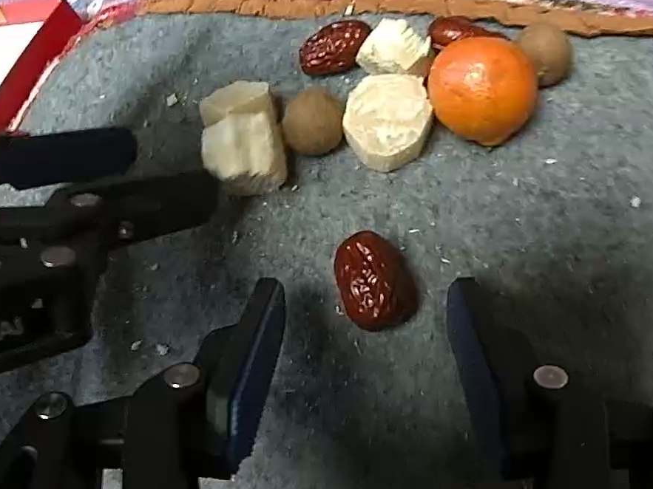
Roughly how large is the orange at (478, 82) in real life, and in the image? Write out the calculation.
True span ≈ 3.3 cm
Opposite edges: (447, 45), (518, 130)
Span in pixels = √((518 − 447)² + (130 − 45)²) = 111 px
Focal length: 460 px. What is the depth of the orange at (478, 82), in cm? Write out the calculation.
Depth = focal length × true span / span in pixels = 460 × 3.3 / 111 = 13.7 cm
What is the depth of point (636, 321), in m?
0.110
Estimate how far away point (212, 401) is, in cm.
7.1
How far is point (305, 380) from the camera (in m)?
0.123
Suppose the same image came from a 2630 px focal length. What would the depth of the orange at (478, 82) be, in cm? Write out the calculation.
Depth = focal length × true span / span in pixels = 2630 × 3.3 / 111 = 78.2 cm
